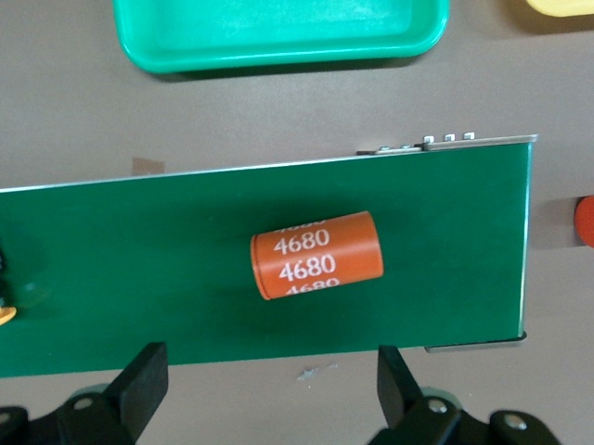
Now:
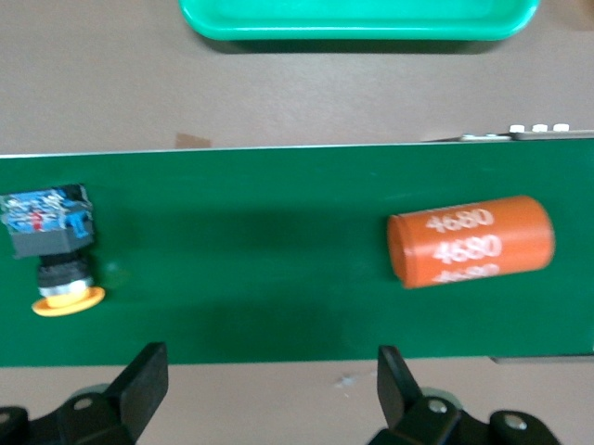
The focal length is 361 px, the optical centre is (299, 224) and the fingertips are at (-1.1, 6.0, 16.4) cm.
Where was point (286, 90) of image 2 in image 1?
[228, 112]
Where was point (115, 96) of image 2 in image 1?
[74, 128]
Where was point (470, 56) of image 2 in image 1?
[395, 69]
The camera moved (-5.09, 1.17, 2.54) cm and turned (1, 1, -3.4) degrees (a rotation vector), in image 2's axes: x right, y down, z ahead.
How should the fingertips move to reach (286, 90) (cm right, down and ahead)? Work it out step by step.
Match in image 1: (228, 112)
Lens distortion: small
Corrected for the turn = (228, 112) rotated by (-1, -1, 3.4) degrees = (228, 114)
Disparity in x = 228 - 286 = -58 px
Pixels from centre = 228 - 299 = -71 px
Depth = (focal length × move right - pixels from centre × move ahead) / disparity = (361 × (-5.09) - (-71) × 2.54) / (-58) = (-1837.49 - (-180.34)) / (-58) = -1657.15 / (-58) = 28.6 cm
Right of the camera = (x - centre x) × depth / focal length = (286 - 299) × 28.6 / 361 = -1.0 cm
Down from the camera = (y - centre y) × depth / focal length = (90 - 224) × 28.6 / 361 = -10.6 cm
From the fingertips = (right, down, depth) - fingertips = (-1.0, -10.6, 28.6) - (-1.1, 6.0, 16.4) = (0.1, -16.6, 12.2) cm
Between the fingers? no
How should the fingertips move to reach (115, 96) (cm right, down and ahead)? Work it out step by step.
Match in image 1: (74, 128)
Lens distortion: small
Corrected for the turn = (74, 128) rotated by (-1, -1, 3.4) degrees = (72, 120)
Disparity in x = 72 - 115 = -43 px
Pixels from centre = 72 - 299 = -227 px
Depth = (focal length × move right - pixels from centre × move ahead) / disparity = (361 × (-5.09) - (-227) × 2.54) / (-43) = (-1837.49 - (-576.58)) / (-43) = -1260.91 / (-43) = 29.3 cm
Right of the camera ≈ -15.1 cm
Down from the camera ≈ -10.5 cm
From the fingertips = (right, down, depth) - fingertips = (-15.1, -10.5, 29.3) - (-1.1, 6.0, 16.4) = (-14.0, -16.5, 12.9) cm
Between the fingers? no
